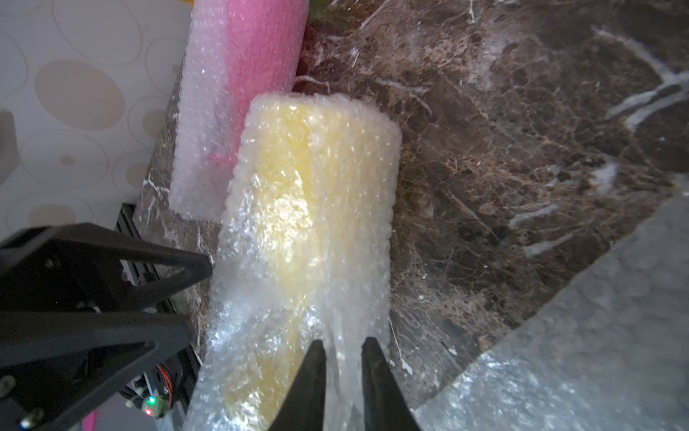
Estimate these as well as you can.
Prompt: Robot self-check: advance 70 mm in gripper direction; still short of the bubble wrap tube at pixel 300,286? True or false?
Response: False

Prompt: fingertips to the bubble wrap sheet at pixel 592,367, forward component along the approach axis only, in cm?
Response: 1.1 cm

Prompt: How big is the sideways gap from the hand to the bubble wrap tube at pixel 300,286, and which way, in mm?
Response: Left 24 mm

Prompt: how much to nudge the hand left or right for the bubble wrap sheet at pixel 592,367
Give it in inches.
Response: Right 4.6 in

